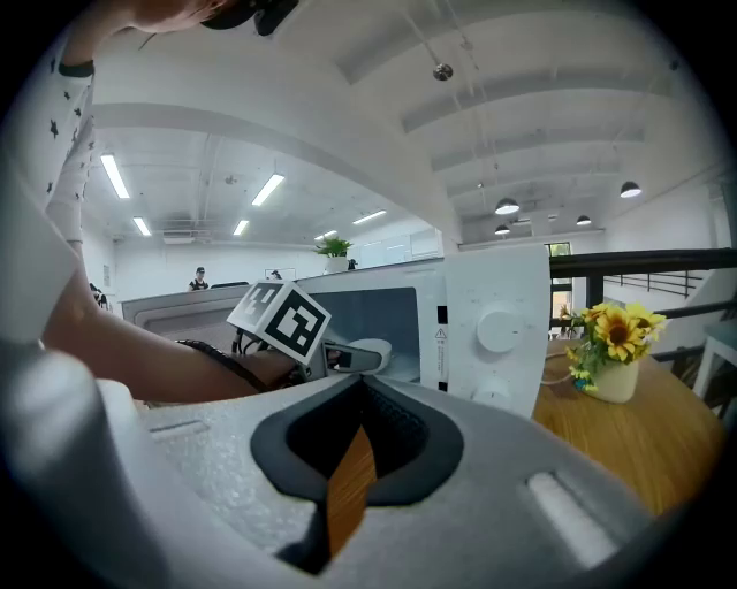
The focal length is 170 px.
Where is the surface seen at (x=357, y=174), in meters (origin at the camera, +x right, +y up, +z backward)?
(-0.103, 1.289, -1.689)

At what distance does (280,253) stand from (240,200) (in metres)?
2.330

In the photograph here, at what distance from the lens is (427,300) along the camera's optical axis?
0.210 metres

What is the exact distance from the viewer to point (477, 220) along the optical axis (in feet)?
16.162

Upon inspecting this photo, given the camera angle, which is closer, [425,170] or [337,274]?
[337,274]

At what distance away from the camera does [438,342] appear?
0.679 feet

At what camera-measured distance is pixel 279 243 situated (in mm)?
5482

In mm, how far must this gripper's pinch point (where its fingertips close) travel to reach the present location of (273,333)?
86

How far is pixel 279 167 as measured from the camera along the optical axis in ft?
8.952

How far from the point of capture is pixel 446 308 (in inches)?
7.76

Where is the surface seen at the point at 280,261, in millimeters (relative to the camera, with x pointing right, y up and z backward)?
(-2936, 1028, -5504)

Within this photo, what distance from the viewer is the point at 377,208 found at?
4646mm

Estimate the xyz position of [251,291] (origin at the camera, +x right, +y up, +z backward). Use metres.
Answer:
(-0.127, 0.000, -0.172)

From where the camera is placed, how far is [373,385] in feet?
0.296

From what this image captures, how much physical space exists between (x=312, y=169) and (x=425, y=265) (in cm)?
384.7

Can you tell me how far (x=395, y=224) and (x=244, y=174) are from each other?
4.157 meters

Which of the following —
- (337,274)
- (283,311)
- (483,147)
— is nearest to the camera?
(283,311)

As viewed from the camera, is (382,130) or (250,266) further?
(250,266)

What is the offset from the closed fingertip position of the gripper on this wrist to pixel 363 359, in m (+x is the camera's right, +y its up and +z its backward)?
(0.002, -0.038, -0.118)

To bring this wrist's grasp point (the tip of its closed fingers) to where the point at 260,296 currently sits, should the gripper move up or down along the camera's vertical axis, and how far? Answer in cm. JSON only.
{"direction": "up", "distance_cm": 4.9}

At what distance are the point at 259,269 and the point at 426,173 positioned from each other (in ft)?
17.919

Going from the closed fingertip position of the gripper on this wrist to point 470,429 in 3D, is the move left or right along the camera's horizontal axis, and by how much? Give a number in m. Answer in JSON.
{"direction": "right", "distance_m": 0.045}

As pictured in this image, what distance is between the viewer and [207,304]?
256mm

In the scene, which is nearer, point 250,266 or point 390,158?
point 390,158

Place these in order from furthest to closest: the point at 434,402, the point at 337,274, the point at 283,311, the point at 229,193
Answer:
the point at 229,193 > the point at 337,274 > the point at 283,311 > the point at 434,402

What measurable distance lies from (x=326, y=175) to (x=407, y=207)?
189.4cm

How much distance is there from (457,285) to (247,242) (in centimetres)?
671.4
